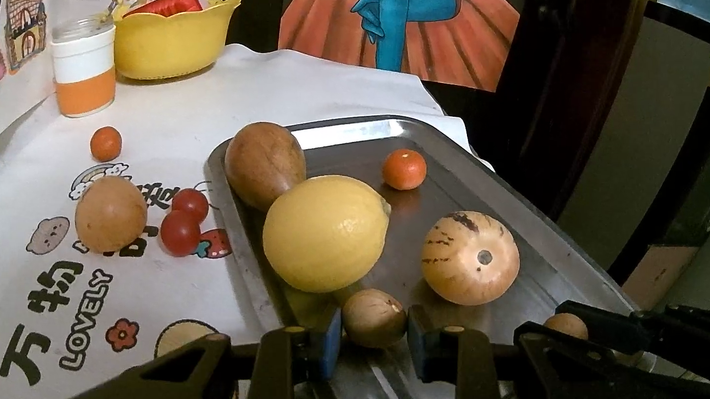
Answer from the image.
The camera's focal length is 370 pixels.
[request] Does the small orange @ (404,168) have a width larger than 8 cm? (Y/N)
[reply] N
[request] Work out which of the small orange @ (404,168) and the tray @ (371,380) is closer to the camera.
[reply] Of the small orange @ (404,168) and the tray @ (371,380), nearest the camera position is the tray.
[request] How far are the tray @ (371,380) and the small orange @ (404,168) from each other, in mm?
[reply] The vector from the tray @ (371,380) to the small orange @ (404,168) has a length of 155 mm.
